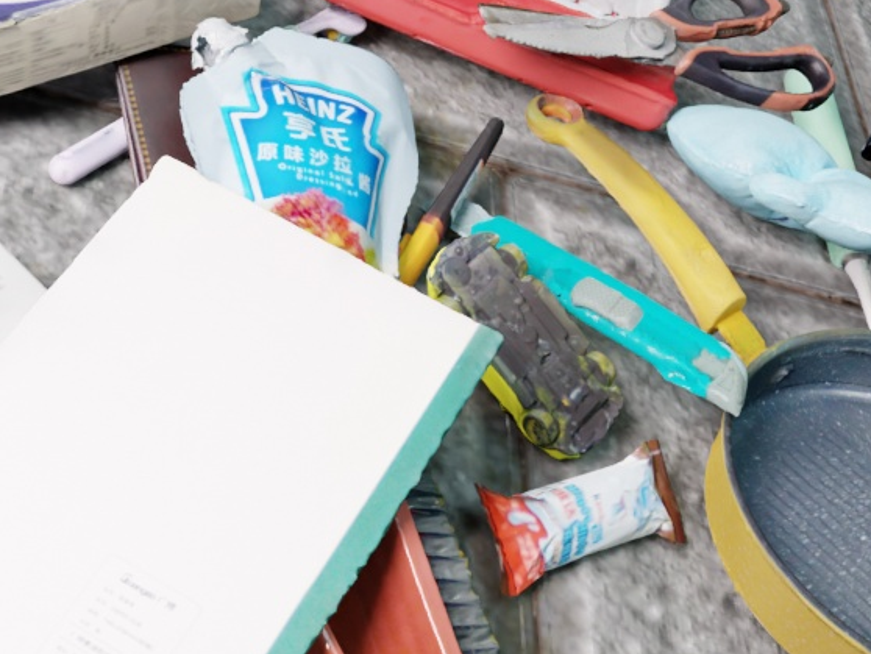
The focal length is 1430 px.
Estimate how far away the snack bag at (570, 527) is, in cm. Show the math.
Edges: (496, 543), (674, 494)
Actual size ≈ 7.5 cm
Apparent size = √((674 − 496)² + (543 − 494)²) = 185 px
Depth = focal length × actual size / apparent size = 1430 × 7.5 / 185 = 58.0 cm
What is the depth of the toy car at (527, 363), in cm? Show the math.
Edges: (448, 243), (599, 441)
Actual size ≈ 10.6 cm
Apparent size = √((599 − 448)² + (441 − 243)²) = 249 px
Depth = focal length × actual size / apparent size = 1430 × 10.6 / 249 = 60.9 cm
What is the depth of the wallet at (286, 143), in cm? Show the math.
Edges: (117, 75), (418, 182)
Actual size ≈ 13.9 cm
Apparent size = √((418 − 117)² + (182 − 75)²) = 319 px
Depth = focal length × actual size / apparent size = 1430 × 13.9 / 319 = 62.3 cm
